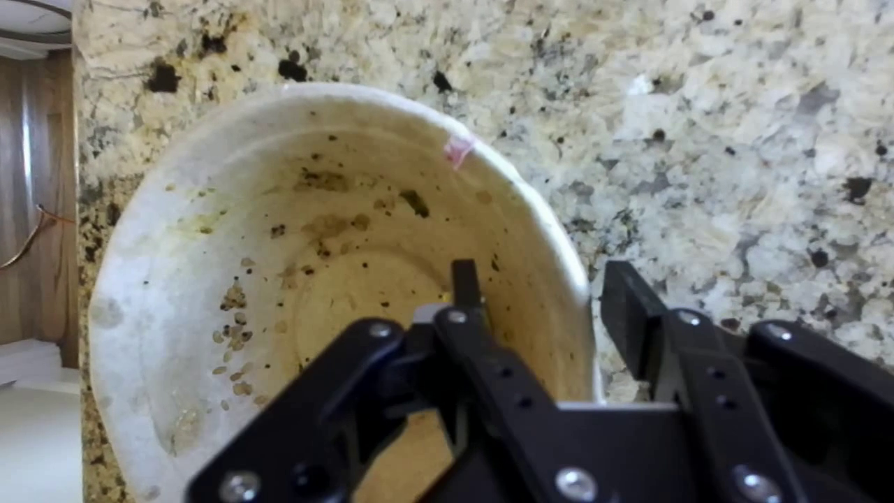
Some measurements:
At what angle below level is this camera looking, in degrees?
73 deg
